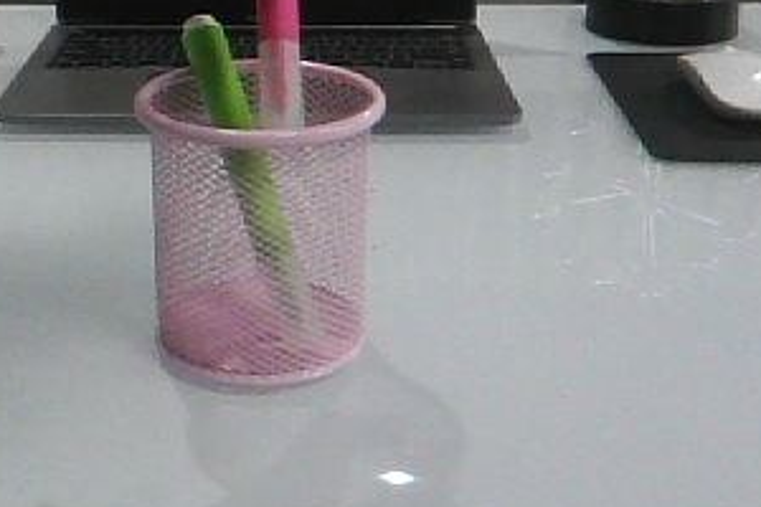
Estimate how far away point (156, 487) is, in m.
0.403
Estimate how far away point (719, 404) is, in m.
0.446
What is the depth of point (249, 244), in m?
0.429
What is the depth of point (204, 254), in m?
0.437
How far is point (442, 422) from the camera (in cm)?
43.7
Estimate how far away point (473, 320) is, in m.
0.506
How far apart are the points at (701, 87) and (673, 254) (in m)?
0.190
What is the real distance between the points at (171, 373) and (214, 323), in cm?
3.2
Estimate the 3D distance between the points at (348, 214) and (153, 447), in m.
0.106
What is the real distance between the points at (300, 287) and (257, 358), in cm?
3.2
